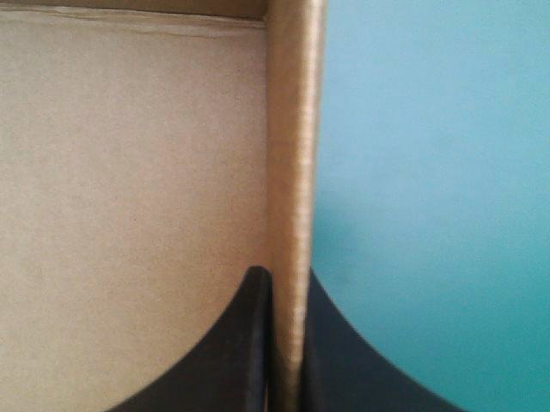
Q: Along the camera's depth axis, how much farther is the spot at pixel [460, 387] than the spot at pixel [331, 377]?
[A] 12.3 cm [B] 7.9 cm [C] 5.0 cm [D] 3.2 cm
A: A
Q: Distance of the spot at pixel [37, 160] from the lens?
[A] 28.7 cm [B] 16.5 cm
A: B
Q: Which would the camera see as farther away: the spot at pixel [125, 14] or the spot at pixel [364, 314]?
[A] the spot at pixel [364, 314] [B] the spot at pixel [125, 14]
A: A
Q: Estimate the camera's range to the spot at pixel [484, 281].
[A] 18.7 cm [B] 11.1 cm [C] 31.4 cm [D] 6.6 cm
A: A
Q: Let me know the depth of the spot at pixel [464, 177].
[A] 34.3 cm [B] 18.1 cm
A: B
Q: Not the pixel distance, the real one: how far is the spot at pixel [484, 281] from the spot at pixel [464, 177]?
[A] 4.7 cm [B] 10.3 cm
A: A
